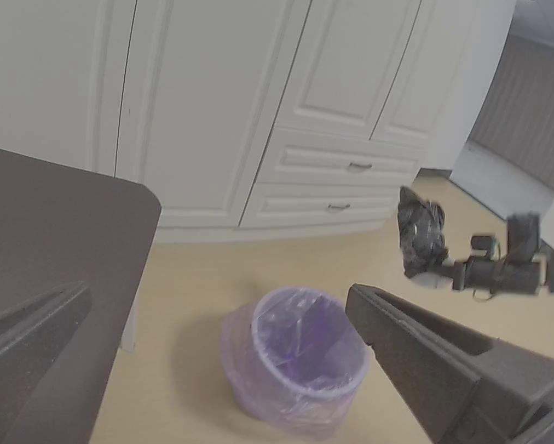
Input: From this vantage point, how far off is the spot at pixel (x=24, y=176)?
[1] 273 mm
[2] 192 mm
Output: 1
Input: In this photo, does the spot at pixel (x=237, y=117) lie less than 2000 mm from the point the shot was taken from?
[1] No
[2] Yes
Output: 2
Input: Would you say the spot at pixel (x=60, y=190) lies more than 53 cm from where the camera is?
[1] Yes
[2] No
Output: 2
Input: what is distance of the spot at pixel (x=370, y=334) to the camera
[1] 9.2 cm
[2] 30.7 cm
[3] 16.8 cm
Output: 1
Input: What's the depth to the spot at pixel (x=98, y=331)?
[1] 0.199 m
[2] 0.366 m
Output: 1
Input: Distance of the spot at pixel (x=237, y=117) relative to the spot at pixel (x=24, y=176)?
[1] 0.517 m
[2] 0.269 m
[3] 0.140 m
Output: 1
